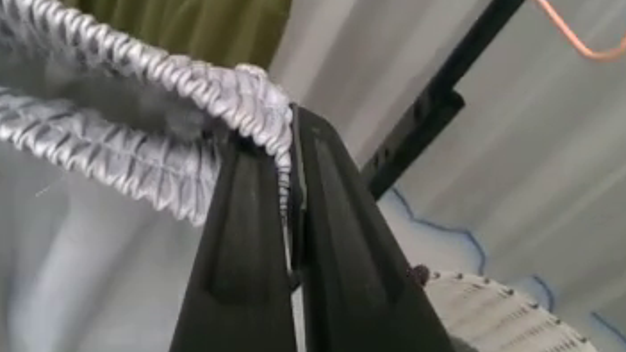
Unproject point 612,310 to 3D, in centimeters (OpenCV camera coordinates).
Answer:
(67.0, 30.1, 143.0)

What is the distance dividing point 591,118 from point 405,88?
0.342 meters

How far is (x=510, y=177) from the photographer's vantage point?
132.0cm

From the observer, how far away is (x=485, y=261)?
1473mm

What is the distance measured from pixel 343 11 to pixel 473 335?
623 mm

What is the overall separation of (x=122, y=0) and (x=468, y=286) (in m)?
0.581

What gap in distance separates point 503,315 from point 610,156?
1.577ft

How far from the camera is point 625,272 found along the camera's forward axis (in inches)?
52.48

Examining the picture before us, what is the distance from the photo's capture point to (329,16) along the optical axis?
46.00 inches

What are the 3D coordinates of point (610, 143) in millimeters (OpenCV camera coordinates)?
(549, -62, 1160)

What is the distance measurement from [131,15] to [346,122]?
80.1 cm

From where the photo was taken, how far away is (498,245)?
1443 mm

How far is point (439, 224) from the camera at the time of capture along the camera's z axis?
4.821ft

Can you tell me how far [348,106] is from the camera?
129.3 centimetres

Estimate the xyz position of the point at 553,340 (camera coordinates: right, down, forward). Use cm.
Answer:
(32.9, 22.6, 86.8)

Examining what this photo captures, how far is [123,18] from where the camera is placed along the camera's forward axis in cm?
57.8

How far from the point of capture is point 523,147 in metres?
1.247
